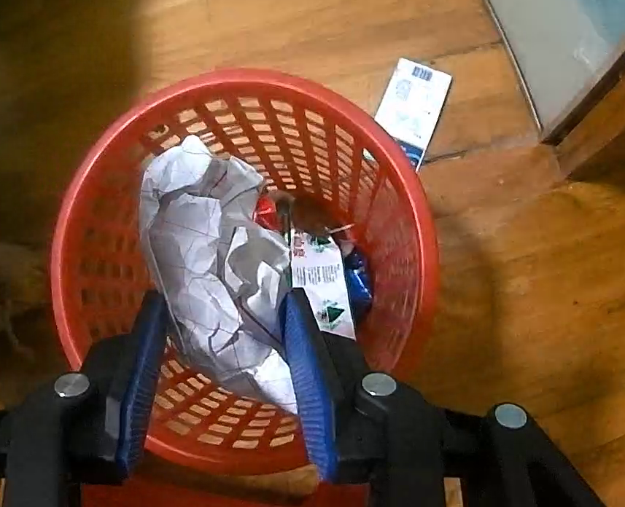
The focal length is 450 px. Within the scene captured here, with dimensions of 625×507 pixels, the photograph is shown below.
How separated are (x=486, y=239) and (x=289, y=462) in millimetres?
356

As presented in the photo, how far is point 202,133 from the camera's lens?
14.13 inches

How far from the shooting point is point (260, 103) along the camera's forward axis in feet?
1.042

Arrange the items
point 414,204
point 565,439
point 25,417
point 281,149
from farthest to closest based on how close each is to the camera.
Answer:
point 565,439, point 281,149, point 414,204, point 25,417

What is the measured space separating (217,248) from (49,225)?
0.594 m

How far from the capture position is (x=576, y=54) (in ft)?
1.189

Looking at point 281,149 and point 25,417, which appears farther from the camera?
point 281,149

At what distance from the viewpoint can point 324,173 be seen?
415 mm

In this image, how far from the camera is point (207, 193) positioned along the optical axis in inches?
4.81

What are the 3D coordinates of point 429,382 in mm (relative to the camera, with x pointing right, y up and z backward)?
(141, -152, -503)

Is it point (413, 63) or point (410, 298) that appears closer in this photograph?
point (410, 298)

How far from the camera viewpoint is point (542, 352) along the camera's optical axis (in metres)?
0.490

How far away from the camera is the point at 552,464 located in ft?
0.213

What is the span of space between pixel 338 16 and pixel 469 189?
0.959 ft

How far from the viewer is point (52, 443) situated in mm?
59

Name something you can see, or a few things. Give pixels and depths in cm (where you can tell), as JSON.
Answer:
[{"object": "red mesh basket", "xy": [106, 231]}, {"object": "crumpled paper ball", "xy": [214, 253], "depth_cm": 11.7}]

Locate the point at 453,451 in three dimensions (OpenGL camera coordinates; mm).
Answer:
(27, -37, -75)

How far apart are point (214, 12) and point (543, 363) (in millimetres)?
659
